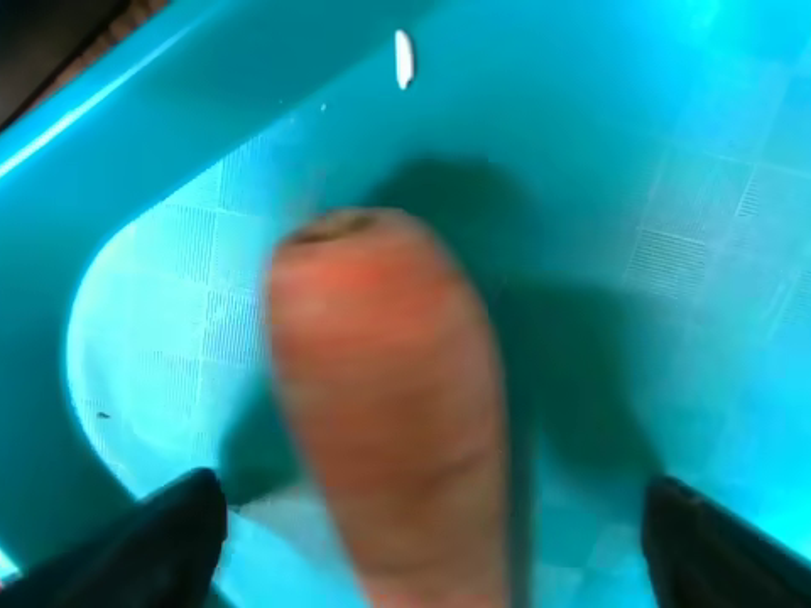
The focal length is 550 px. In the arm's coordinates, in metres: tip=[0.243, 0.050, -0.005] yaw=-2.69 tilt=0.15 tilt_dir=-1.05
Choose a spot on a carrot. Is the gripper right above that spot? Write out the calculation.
Carrot: pixel (392, 406)
Where the gripper would land: (430, 487)
Error right in the picture: about -0.005 m
Error up in the picture: about 0.026 m
Picture right, in the arm's axes = (cos(yaw), sin(yaw)) = (cos(-2.69), sin(-2.69)) = (-0.900, -0.436)
Picture up, in the arm's axes = (-sin(yaw), cos(yaw)) = (0.436, -0.900)
Move = error right * picture right + error up * picture up = -0.005 * (-0.900, -0.436) + 0.026 * (0.436, -0.900) = (0.016, -0.021) m
Goal = tip + move = (0.243, 0.050) + (0.016, -0.021) = (0.259, 0.029) m
Distance to move = sqrt(0.016^2 + (-0.021)^2) = 0.026 m
Lined up (within 0.02 m)? 0.026 >= 0.02, so no
